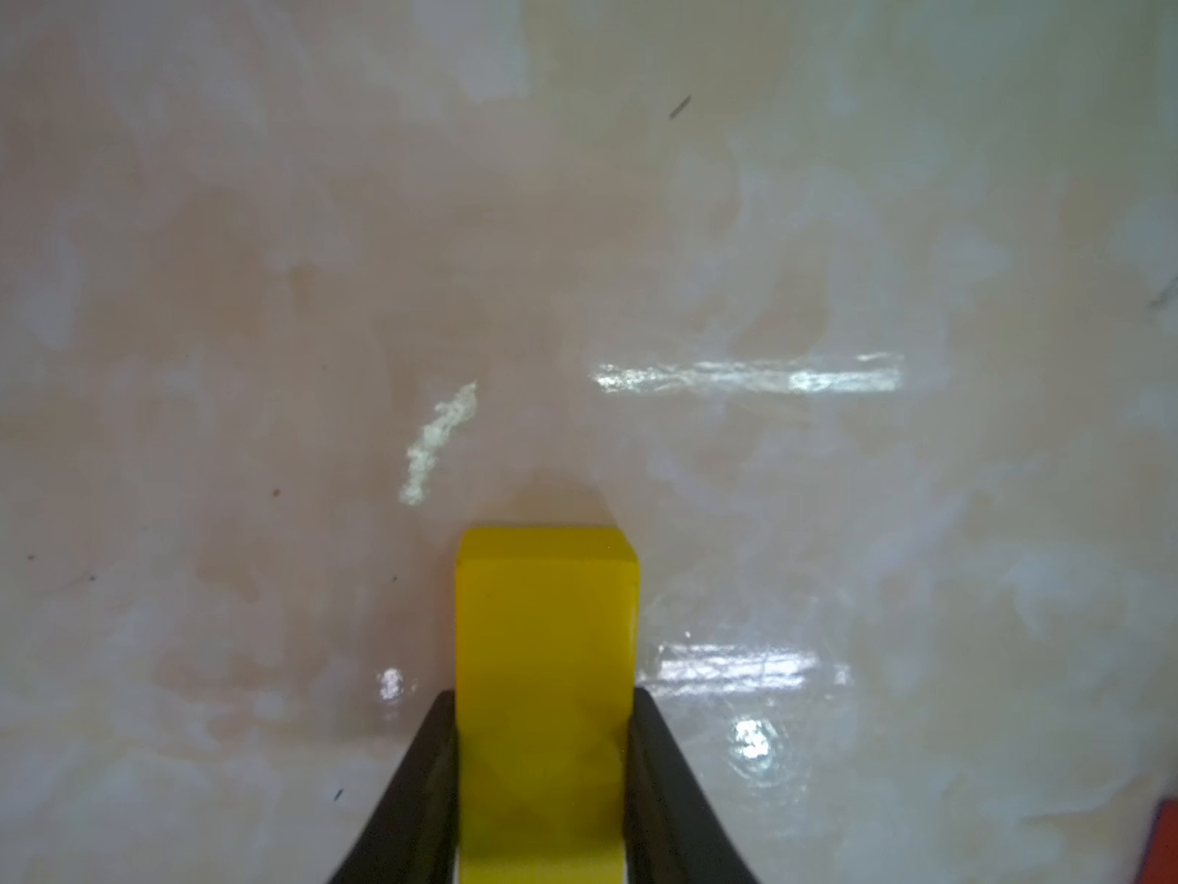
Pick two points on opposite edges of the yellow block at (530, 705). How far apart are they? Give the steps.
Actual span ≈ 2.9 cm
Edge pixels: (456, 705), (631, 705)
Apparent span = 631 - 456 = 175 px
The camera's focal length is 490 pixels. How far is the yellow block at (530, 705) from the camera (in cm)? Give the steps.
Depth = focal length * actual span / apparent span = 490 * 2.9 / 175 = 8.1 cm
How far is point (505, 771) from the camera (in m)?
0.08
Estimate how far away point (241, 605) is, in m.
0.10
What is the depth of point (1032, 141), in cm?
8.5
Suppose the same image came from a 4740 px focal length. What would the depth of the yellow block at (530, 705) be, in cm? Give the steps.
Depth = focal length * actual span / apparent span = 4740 * 2.9 / 175 = 78.5 cm
